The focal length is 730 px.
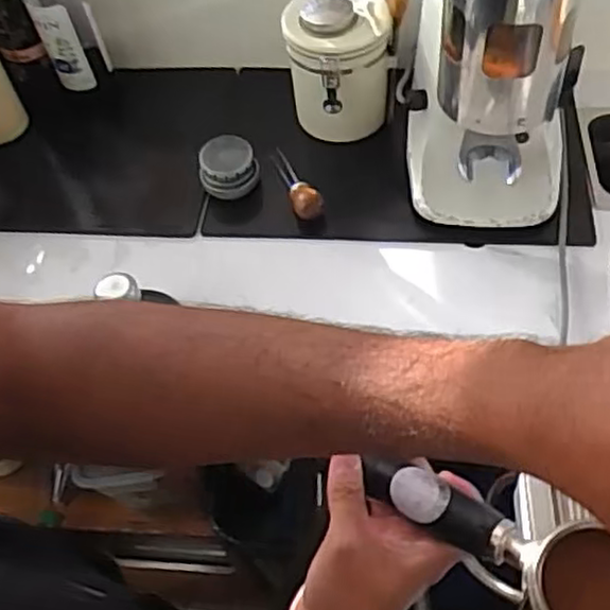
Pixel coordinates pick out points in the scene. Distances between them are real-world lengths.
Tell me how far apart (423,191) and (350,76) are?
0.510 ft

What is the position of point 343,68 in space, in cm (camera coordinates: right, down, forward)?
(4.2, -25.8, 78.9)

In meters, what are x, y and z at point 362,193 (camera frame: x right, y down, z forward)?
(0.079, -0.154, 1.006)

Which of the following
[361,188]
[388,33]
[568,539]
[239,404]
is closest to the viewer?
[239,404]

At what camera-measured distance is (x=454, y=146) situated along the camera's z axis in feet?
2.569

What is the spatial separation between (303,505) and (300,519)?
0.065 ft

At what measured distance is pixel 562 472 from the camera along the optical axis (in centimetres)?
26.0

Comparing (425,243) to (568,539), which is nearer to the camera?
(568,539)

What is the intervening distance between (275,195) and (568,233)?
349 mm

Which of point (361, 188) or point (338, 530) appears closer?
point (338, 530)

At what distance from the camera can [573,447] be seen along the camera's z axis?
25.7cm

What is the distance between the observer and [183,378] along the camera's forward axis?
318mm

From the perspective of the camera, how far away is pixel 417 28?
2.688 ft

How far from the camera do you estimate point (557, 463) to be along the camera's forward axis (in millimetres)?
261

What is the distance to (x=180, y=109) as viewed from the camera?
1.003m

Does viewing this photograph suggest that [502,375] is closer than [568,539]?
Yes

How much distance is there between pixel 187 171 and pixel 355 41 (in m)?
0.392

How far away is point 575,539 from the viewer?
1.281 feet

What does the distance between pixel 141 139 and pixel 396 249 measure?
17.66 inches

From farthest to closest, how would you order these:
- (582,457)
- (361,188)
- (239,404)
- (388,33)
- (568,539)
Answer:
(361,188) > (388,33) > (568,539) > (239,404) > (582,457)

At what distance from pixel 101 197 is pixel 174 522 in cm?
48.9

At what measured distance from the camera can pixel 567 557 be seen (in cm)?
39.0

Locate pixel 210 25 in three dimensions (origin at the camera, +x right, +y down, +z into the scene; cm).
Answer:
(-11.6, -34.3, 89.2)
